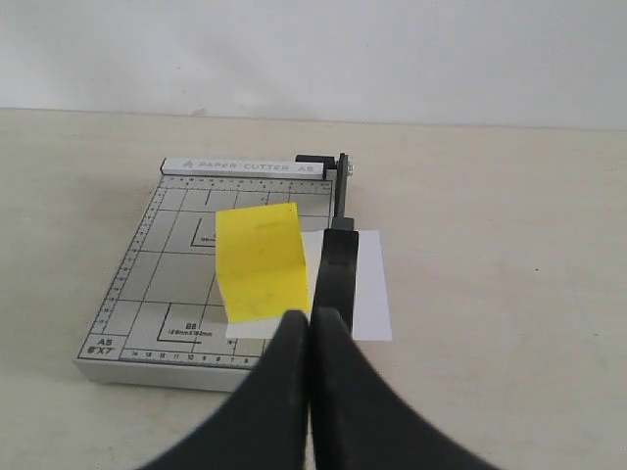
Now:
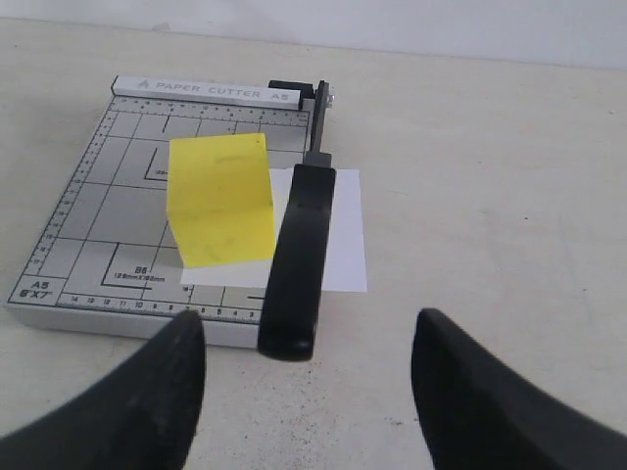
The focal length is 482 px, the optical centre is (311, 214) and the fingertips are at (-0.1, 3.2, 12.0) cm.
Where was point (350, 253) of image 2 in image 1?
[375, 306]
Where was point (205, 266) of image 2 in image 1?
[246, 321]
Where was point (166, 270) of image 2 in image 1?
[212, 326]
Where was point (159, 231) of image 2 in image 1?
[205, 291]
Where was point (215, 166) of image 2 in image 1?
[255, 232]
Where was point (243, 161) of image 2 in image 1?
[279, 226]
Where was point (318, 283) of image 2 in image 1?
[349, 332]
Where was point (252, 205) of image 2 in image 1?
[288, 264]
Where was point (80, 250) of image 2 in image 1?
[138, 310]
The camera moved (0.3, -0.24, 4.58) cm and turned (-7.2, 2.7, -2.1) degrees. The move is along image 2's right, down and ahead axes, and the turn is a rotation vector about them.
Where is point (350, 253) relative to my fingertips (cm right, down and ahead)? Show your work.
Match in image 1: (375, 306)
Lens distortion: small
Corrected for the turn = (375, 306) rotated by (7.2, -2.7, 2.1) degrees = (349, 246)
Shift in y = 246 − 253 = -7 px, too small to triangulate
Depth by eye ≈ 36.4 cm
Right of the camera = (x − centre x) × depth ÷ focal length = (350 − 311) × 36.4 ÷ 482 = 2.9 cm
Down from the camera = (y − centre y) × depth ÷ focal length = (253 − 214) × 36.4 ÷ 482 = 2.9 cm
Offset = (right, down, depth) − fingertips = (2.9, 2.9, 36.4) − (-0.1, 3.2, 12.0) = (3.0, -0.3, 24.4) cm
Would the fingertips close on that exact spot? no
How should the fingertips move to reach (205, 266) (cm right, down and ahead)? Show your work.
Match in image 1: (246, 321)
Lens distortion: small, but the shift is too small to rely on once the turn is undone
Depth by eye ≈ 31.8 cm
Right of the camera = (x − centre x) × depth ÷ focal length = (205 − 311) × 31.8 ÷ 482 = -7.0 cm
Down from the camera = (y − centre y) × depth ÷ focal length = (266 − 214) × 31.8 ÷ 482 = 3.4 cm
Offset = (right, down, depth) − fingertips = (-7.0, 3.4, 31.8) − (-0.1, 3.2, 12.0) = (-6.9, 0.2, 19.8) cm
Would the fingertips close on that exact spot? no
